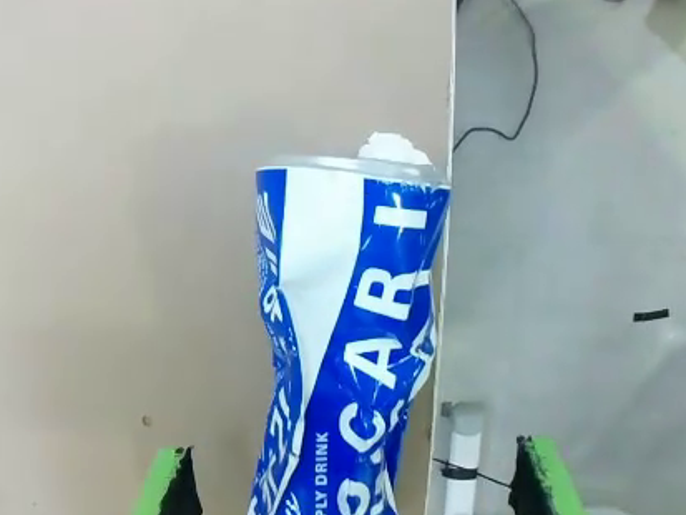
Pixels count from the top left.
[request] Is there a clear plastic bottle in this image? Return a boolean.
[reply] False
